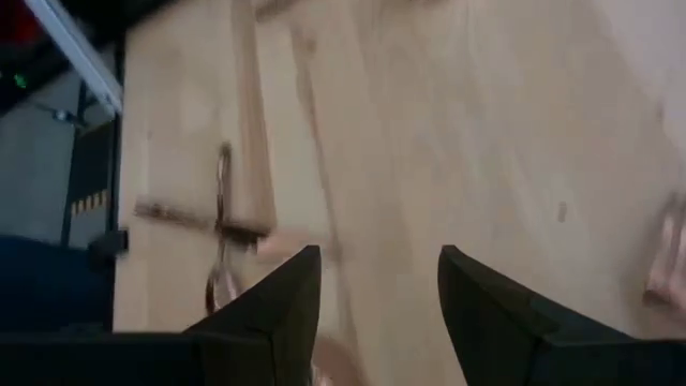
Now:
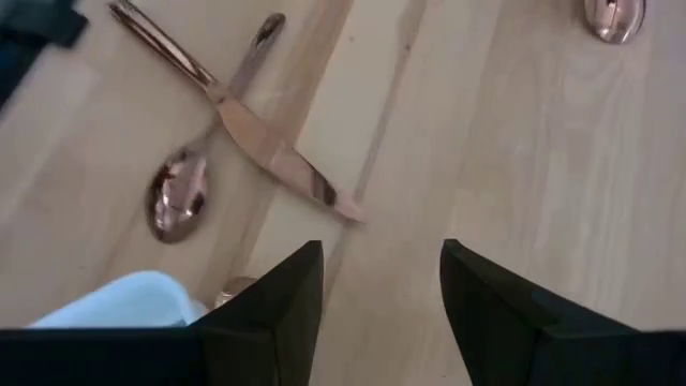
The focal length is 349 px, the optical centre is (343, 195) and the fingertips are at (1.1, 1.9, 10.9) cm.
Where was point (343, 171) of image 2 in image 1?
[315, 222]
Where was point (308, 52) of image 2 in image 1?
[253, 155]
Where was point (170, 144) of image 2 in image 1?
[204, 274]
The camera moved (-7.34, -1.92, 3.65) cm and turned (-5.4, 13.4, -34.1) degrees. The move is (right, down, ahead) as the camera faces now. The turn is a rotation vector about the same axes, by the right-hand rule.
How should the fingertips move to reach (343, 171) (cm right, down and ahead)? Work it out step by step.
In image 1: (315, 222)
Lens distortion: small
Corrected for the turn = (315, 222) rotated by (5.4, -13.4, 34.1) degrees = (233, 146)
Shift in x = 233 - 343 = -110 px
Pixels from centre = 233 - 343 = -110 px
Depth = (focal length * move right - pixels from centre * move ahead) / shift = (349 * (-7.34) - (-110) * 3.65) / (-110) = (-2561.66 - (-401.5)) / (-110) = -2160.16 / (-110) = 19.6 cm
Right of the camera = (x - centre x) * depth / focal length = (343 - 343) * 19.6 / 349 = 0.0 cm
Down from the camera = (y - centre y) * depth / focal length = (171 - 195) * 19.6 / 349 = -1.3 cm
From the fingertips = (right, down, depth) - fingertips = (0.0, -1.3, 19.6) - (1.1, 1.9, 10.9) = (-1.1, -3.2, 8.7) cm
Between the fingers? no
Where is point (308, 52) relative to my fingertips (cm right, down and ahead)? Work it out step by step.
In image 1: (253, 155)
Lens distortion: small
Corrected for the turn = (253, 155) rotated by (5.4, -13.4, 34.1) degrees = (214, 44)
Shift in x = 214 - 308 = -94 px
Pixels from centre = 214 - 343 = -129 px
Depth = (focal length * move right - pixels from centre * move ahead) / shift = (349 * (-7.34) - (-129) * 3.65) / (-94) = (-2561.66 - (-470.85)) / (-94) = -2090.81 / (-94) = 22.2 cm
Right of the camera = (x - centre x) * depth / focal length = (308 - 343) * 22.2 / 349 = -2.2 cm
Down from the camera = (y - centre y) * depth / focal length = (52 - 195) * 22.2 / 349 = -9.1 cm
From the fingertips = (right, down, depth) - fingertips = (-2.2, -9.1, 22.2) - (1.1, 1.9, 10.9) = (-3.3, -11.0, 11.3) cm
Between the fingers? no
